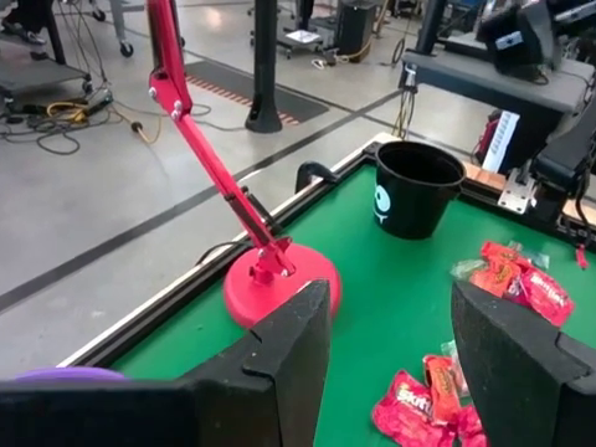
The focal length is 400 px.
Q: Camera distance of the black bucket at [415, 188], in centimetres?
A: 59.0
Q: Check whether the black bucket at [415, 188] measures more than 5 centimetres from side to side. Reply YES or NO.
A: YES
